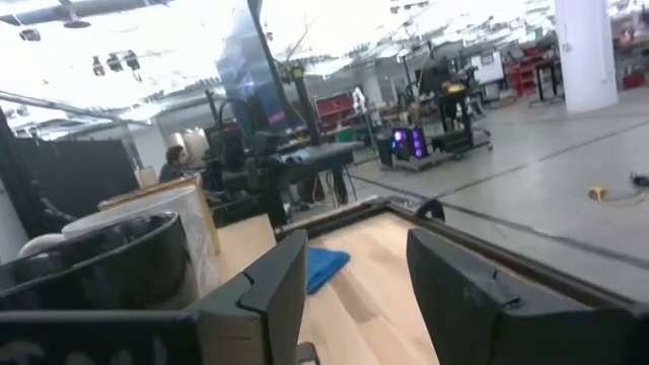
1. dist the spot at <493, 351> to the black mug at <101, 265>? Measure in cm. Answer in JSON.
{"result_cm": 15.0}
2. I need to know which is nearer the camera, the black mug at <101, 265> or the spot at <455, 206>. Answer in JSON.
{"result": "black mug at <101, 265>"}
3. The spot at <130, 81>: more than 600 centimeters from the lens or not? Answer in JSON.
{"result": false}
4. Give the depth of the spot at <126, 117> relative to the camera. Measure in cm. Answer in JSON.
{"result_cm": 484.6}
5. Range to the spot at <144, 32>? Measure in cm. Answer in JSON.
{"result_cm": 455.1}
